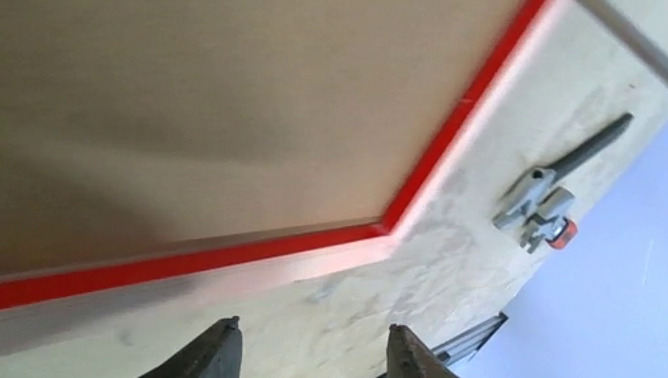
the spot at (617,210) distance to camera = 0.761 metres
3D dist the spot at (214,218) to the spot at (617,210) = 0.737 metres
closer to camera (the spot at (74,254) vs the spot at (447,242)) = the spot at (74,254)
